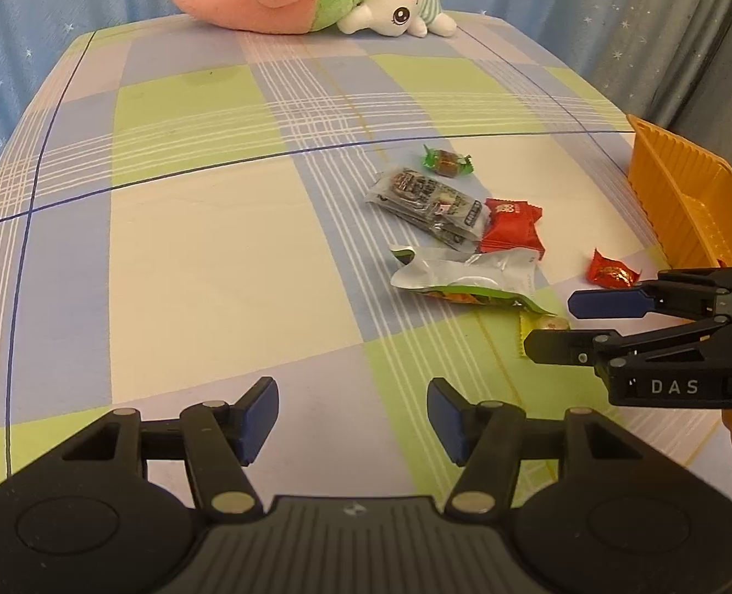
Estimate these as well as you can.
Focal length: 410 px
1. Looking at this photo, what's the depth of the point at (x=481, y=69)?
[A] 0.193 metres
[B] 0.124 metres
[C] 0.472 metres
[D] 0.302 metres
C
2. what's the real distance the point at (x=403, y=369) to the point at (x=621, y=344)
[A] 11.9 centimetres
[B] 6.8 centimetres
A
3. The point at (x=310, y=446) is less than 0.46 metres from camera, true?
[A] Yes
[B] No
A
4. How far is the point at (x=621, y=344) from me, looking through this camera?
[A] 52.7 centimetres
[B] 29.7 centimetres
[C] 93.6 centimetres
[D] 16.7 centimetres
D
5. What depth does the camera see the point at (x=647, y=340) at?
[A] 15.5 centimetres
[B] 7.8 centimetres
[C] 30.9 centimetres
A
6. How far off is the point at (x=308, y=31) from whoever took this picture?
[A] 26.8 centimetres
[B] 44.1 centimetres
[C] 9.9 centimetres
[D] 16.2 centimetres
B
